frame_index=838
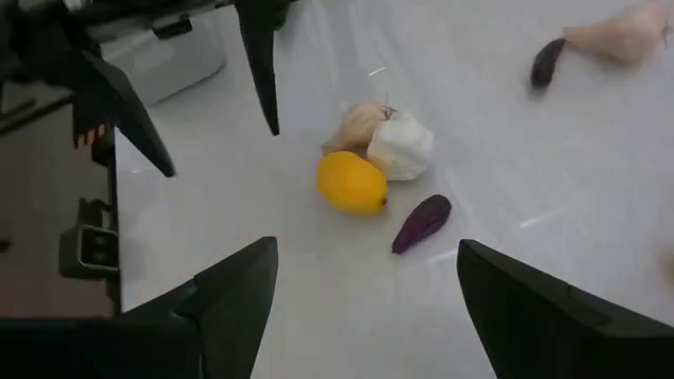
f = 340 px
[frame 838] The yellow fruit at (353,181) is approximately 2.4 in in width.
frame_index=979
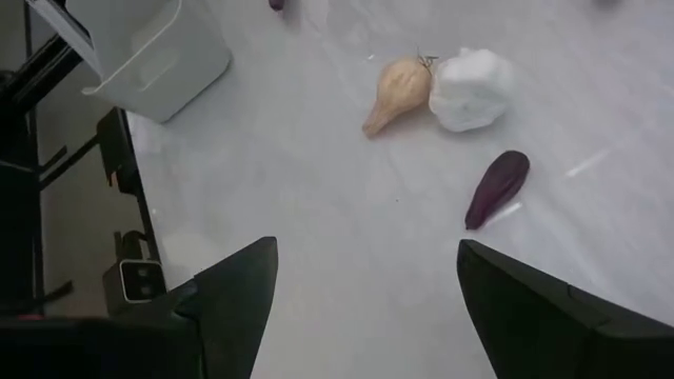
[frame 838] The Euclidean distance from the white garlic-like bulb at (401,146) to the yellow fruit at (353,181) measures 1.9 in.
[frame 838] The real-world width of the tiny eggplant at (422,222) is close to 0.9 in.
